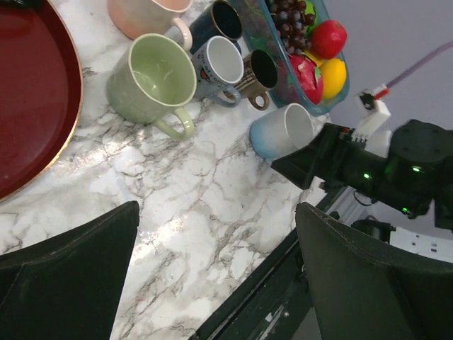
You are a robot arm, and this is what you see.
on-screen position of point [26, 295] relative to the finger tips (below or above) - Below
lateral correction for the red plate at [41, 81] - Left
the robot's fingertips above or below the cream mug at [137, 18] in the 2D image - Below
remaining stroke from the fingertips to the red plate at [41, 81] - 197 millimeters
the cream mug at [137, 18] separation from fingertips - 323 millimeters
